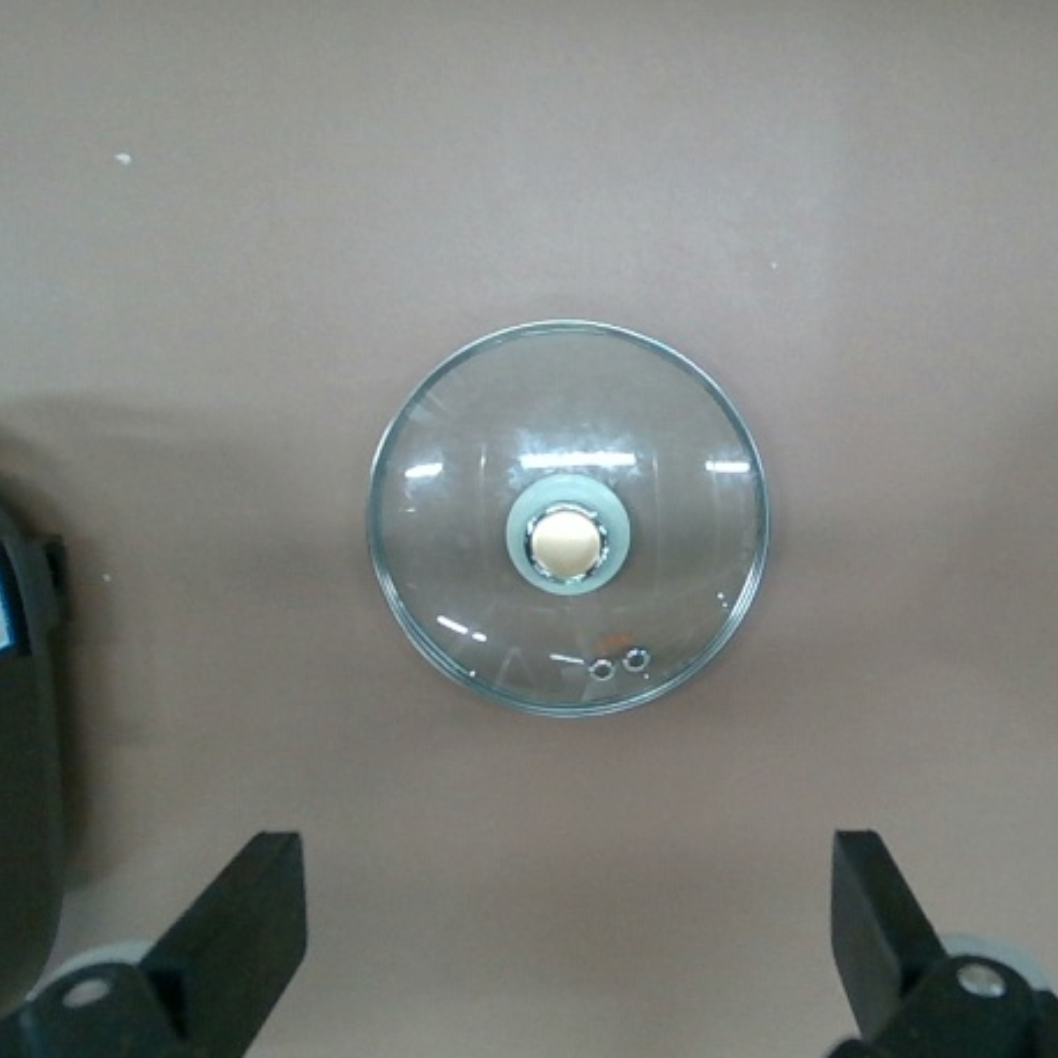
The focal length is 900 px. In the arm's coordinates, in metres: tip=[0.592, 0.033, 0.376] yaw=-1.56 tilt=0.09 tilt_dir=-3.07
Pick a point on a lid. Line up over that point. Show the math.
Lid: at (570, 512)
Going straight down, the gripper lands at: (605, 516)
Offset right in the picture ≈ -0.018 m
Offset up in the picture ≈ 0.004 m
Picture right, in the arm's axes = (cos(yaw), sin(yaw)) = (cos(-1.56), sin(-1.56)) = (0.011, -1.000)
Picture up, in the arm's axes = (-sin(yaw), cos(yaw)) = (1.000, 0.011)
Move = offset right × picture right + offset up × picture up = -0.018 × (0.011, -1.000) + 0.004 × (1.000, 0.011) = (0.004, 0.018) m
New position = tip + move = (0.592, 0.033) + (0.004, 0.018) = (0.596, 0.051) m
Distance to move = √(0.004² + 0.018²) = 0.018 m
Lined up before the move (within 0.02 m)? 0.018 < 0.02, so yes
